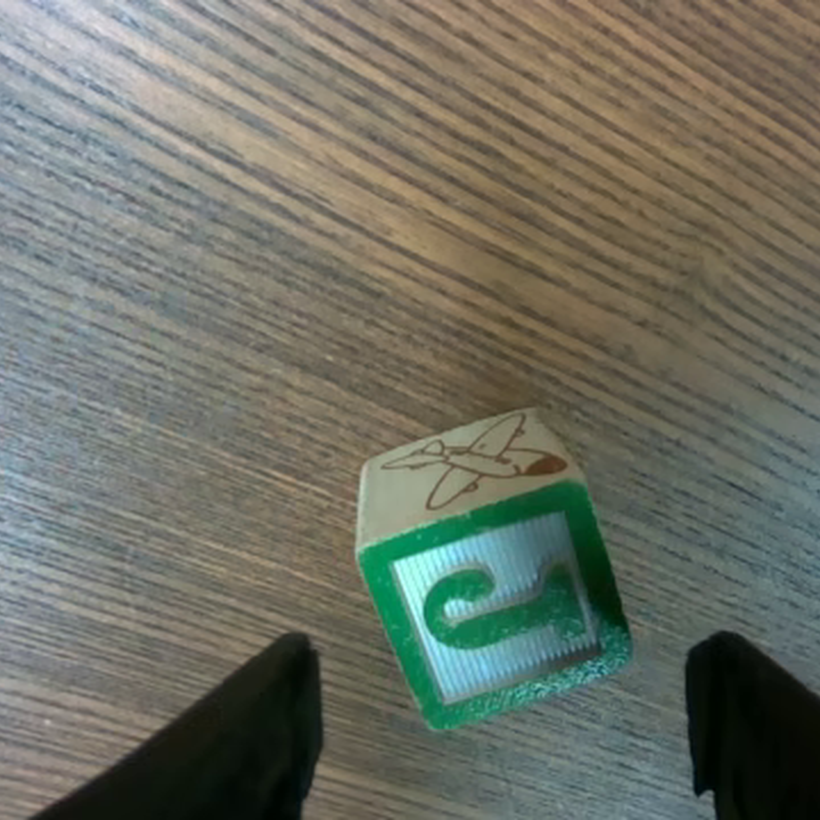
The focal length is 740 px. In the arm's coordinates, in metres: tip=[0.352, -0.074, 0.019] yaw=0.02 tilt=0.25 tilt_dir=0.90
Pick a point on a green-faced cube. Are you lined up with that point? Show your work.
Green-faced cube: at (481, 547)
Spot straight below the gripper: (509, 673)
Error right in the picture ≈ -0.004 m
Error up in the picture ≈ 0.018 m
Picture right, in the arm's axes = (cos(yaw), sin(yaw)) = (cos(0.02), sin(0.02)) = (1.000, 0.020)
Picture up, in the arm's axes = (-sin(yaw), cos(yaw)) = (-0.020, 1.000)
Move = error right · picture right + error up · picture up = -0.004 · (1.000, 0.020) + 0.018 · (-0.020, 1.000) = (-0.004, 0.018) m
Target = tip + move = (0.352, -0.074) + (-0.004, 0.018) = (0.348, -0.056) m
Distance to move = √((-0.004)² + 0.018²) = 0.018 m
Lined up (within 0.02 m)? 0.018 < 0.02, so yes
